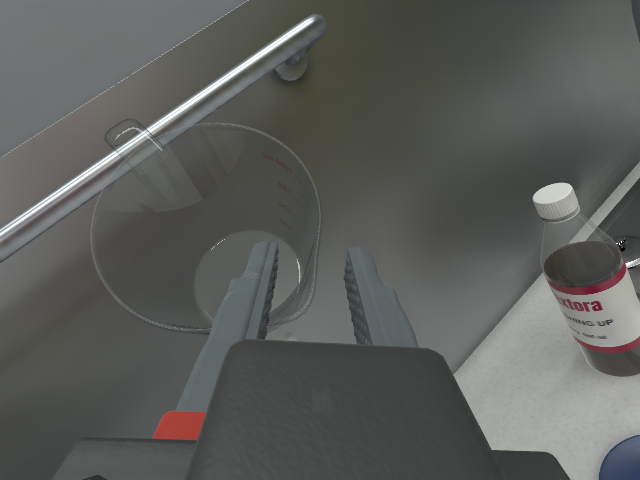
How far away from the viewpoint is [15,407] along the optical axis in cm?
29.1

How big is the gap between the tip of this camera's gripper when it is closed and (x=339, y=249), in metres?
0.23

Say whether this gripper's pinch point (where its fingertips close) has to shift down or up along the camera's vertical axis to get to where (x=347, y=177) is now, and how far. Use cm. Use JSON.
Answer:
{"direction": "up", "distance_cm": 7.9}

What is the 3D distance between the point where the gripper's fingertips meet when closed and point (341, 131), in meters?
0.24

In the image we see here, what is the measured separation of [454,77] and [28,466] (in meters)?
0.59

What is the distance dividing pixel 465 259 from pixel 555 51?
32.0 centimetres

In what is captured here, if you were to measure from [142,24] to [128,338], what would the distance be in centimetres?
27.4

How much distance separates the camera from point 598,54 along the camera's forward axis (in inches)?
20.65

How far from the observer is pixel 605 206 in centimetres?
56.9

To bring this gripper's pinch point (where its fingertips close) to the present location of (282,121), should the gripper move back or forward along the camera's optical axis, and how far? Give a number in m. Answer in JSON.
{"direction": "forward", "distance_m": 0.180}

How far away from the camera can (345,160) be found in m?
0.38

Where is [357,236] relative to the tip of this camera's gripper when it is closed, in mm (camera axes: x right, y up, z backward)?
(47, 14, -232)

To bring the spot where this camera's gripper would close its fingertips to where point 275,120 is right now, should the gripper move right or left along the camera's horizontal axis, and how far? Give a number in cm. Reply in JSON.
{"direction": "left", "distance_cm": 4.0}

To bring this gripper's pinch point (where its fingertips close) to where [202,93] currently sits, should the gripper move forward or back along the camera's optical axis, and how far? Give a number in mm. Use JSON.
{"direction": "forward", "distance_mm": 62}

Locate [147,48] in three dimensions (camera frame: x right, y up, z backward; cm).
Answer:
(-14.7, 16.3, -29.7)

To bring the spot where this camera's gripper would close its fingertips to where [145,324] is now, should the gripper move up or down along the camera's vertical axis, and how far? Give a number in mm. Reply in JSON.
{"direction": "down", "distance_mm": 68}

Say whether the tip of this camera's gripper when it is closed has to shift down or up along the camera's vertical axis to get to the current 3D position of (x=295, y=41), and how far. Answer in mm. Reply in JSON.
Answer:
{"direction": "up", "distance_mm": 152}

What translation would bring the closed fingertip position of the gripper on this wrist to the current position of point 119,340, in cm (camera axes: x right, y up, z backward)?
(-17.8, -8.1, -14.7)

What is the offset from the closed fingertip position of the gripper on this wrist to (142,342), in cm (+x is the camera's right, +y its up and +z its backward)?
(-16.1, -8.5, -15.5)

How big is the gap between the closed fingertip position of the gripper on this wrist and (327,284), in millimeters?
228
